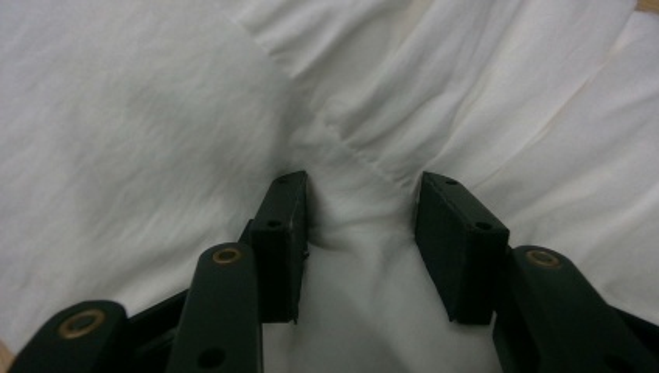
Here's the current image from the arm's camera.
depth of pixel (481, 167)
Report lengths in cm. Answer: 13 centimeters
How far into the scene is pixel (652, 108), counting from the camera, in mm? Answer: 138 millimeters
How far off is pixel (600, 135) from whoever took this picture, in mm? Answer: 133 millimeters
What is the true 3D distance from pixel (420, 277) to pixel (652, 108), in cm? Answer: 13 centimeters
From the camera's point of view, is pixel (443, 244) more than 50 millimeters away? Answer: yep
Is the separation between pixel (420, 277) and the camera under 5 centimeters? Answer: nope
